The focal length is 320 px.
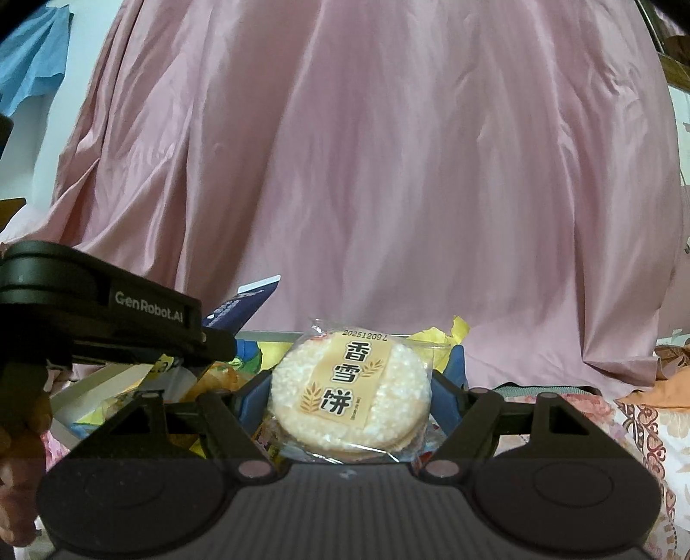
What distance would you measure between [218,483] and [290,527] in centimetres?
1.7

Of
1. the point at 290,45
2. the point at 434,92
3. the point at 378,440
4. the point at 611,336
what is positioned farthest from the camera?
the point at 290,45

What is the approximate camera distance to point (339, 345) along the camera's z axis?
0.132 meters

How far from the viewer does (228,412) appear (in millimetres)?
79

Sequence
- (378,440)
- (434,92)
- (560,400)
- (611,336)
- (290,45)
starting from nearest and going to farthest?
(560,400) < (378,440) < (434,92) < (611,336) < (290,45)

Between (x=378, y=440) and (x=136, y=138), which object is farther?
(x=136, y=138)

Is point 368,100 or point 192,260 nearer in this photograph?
point 368,100

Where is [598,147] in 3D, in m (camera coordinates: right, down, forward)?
(0.347, -0.209, 0.304)

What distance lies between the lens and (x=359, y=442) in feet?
0.328

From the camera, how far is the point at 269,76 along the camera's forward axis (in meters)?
0.387

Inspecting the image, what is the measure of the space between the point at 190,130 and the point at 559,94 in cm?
54.3

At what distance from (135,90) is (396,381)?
590 mm

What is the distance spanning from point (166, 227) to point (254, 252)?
0.142 m

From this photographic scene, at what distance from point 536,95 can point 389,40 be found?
0.219 meters

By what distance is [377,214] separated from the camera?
377mm

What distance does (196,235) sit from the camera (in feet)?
1.230

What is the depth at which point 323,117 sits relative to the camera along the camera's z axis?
412 millimetres

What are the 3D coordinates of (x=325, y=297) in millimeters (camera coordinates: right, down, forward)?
(-32, -2, 431)

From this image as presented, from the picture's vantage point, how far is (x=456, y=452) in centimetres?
6.1

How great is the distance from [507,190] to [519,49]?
0.226 m

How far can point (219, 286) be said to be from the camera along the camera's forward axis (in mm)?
464

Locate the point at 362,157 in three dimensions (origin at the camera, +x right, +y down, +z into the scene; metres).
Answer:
(0.017, -0.174, 0.368)

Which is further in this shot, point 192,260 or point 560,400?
point 192,260
